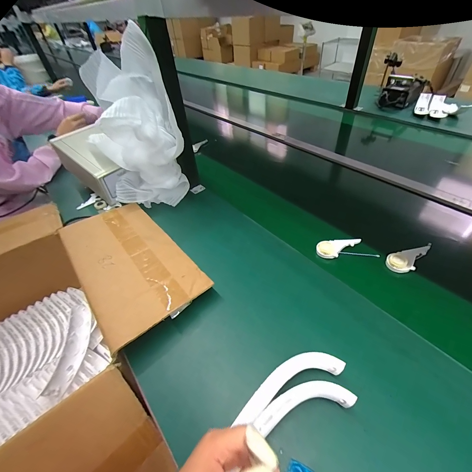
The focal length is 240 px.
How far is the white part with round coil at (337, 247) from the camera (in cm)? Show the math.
Edges: (316, 246), (360, 243)
Actual size ≈ 9.9 cm
Apparent size = √((360 - 316)² + (246 - 243)²) = 44 px
Depth = focal length × actual size / apparent size = 240 × 9.9 / 44 = 54.0 cm
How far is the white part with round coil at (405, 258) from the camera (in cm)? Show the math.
Edges: (385, 259), (430, 248)
Actual size ≈ 9.8 cm
Apparent size = √((430 - 385)² + (259 - 248)²) = 46 px
Depth = focal length × actual size / apparent size = 240 × 9.8 / 46 = 51.1 cm
